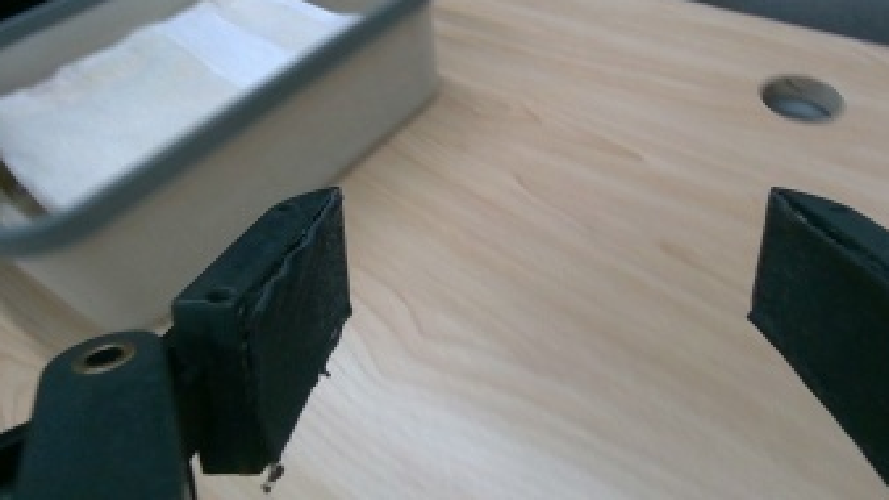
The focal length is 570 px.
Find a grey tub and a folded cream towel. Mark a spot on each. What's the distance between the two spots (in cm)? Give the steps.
Grey tub: pixel (340, 93), depth ≈ 30.8 cm
Folded cream towel: pixel (143, 88), depth ≈ 32.9 cm
Gap in the image plane ≈ 12.1 cm
Depth gap = 32.9 − 30.8 = 2.1 cm
Distance = √(gap in the image plane² + depth gap²) = √(12.1² + 2.1²) = 12.3 cm
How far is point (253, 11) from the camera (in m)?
0.397
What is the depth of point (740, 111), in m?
0.358
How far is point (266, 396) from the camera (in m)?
0.067
